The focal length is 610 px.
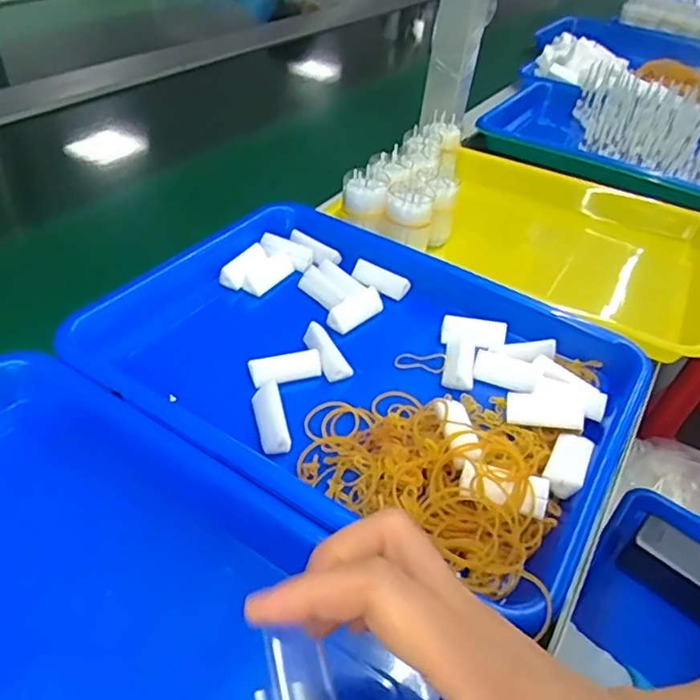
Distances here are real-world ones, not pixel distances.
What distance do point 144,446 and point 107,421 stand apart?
0.029m

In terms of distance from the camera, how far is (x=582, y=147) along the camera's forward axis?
2.372ft

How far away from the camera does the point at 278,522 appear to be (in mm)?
302

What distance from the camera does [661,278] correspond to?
2.088 feet

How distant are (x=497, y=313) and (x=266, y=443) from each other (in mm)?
209

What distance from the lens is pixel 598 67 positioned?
0.840 meters

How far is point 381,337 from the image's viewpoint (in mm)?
439

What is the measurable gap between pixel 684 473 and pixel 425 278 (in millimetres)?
793

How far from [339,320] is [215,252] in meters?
0.117

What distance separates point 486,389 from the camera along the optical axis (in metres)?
0.411

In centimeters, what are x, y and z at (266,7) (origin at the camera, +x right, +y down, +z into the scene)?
(-29.7, -121.1, 216.0)

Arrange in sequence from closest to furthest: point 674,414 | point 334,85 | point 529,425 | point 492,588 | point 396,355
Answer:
point 492,588 → point 529,425 → point 396,355 → point 674,414 → point 334,85

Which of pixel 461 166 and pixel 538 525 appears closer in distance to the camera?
pixel 538 525

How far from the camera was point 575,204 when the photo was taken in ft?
2.117

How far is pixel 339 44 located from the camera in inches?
97.67

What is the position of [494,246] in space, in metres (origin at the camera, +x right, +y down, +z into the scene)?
(0.173, -0.125, 0.733)

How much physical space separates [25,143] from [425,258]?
1092mm

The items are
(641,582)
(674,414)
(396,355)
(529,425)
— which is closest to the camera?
(529,425)

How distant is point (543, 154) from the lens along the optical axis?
2.328 feet

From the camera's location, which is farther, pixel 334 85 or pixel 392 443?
pixel 334 85

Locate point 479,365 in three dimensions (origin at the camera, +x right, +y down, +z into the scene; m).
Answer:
(0.087, 0.011, 0.412)

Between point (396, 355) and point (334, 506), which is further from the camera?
point (396, 355)

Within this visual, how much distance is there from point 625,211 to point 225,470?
0.514 metres
